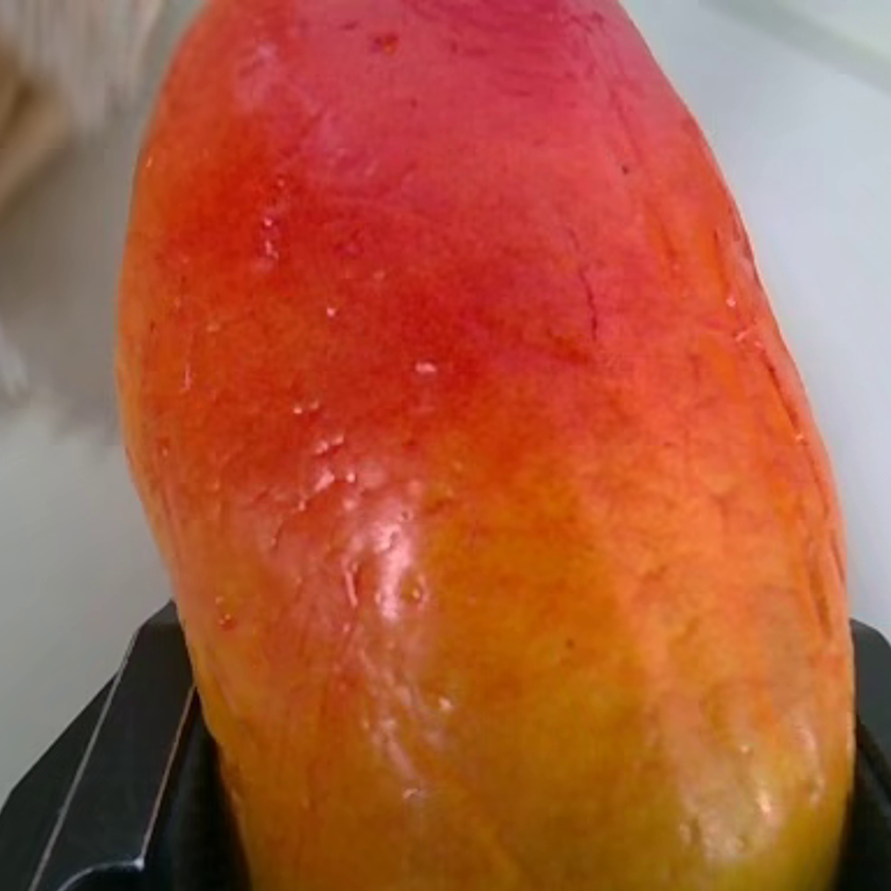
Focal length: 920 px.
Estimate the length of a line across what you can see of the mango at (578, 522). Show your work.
True size: about 4.8 cm
Edges: (183, 626), (827, 457)
Size in the image = sqrt((827 - 183)^2 + (626 - 457)^2) = 666 px
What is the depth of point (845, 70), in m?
0.167
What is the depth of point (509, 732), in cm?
5.4
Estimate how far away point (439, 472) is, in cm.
5.6
